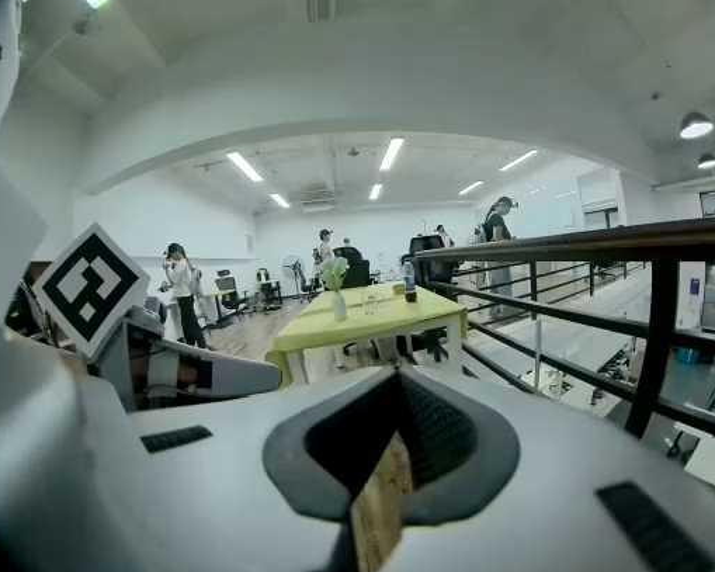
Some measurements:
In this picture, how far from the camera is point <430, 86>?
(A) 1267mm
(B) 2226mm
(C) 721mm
A
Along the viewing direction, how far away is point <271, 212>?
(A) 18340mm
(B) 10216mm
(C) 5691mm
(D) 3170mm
C
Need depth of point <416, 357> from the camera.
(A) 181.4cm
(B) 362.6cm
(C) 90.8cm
A
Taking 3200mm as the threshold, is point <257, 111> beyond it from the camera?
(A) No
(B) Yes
A
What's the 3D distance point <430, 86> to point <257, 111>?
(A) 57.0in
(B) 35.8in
A
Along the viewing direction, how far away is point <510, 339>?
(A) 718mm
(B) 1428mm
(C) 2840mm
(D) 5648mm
A
